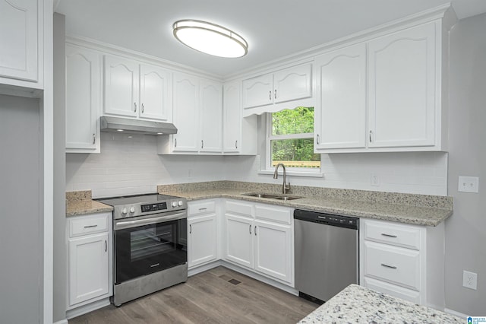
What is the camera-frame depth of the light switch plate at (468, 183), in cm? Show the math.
Edges: (457, 184), (479, 184)
Real size across the view ≈ 17.3 cm
Size in the image = 479 - 457 = 22 px
Focal length ≈ 290 px
Depth = focal length × real size / size in the image = 290 × 17.3 / 22 = 228.0 cm
